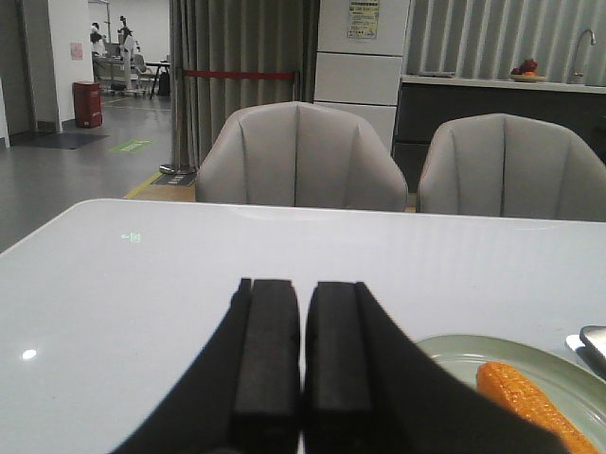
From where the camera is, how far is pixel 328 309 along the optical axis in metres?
0.101

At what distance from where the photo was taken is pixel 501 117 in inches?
47.50

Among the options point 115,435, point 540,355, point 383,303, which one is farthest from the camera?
point 383,303

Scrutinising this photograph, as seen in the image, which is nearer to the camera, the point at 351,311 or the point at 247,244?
the point at 351,311

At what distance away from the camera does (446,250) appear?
2.344 feet

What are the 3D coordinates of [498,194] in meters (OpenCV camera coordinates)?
(0.493, -0.030, 1.181)

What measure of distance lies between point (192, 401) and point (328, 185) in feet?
3.513

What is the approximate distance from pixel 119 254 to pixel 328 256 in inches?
11.32

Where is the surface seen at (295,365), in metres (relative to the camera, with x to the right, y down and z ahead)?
(-0.001, 0.029, 0.083)

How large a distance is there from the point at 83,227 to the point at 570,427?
67.1 cm

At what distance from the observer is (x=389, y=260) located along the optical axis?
66.8cm

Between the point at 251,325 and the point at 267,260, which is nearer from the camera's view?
the point at 251,325

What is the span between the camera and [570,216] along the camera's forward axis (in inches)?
43.89

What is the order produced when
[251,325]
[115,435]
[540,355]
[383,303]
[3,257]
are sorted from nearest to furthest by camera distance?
1. [251,325]
2. [115,435]
3. [540,355]
4. [383,303]
5. [3,257]

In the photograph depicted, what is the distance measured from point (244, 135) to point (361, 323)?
1029mm

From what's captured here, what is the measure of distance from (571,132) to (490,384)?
995 mm

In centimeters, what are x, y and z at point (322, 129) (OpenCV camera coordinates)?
(4.6, -18.9, 114.0)

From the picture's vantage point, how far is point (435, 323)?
51.1 centimetres

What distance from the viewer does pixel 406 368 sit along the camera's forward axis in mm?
77

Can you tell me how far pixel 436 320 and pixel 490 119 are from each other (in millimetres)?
837

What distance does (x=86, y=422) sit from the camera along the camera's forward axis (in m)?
0.354

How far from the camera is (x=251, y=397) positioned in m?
0.074
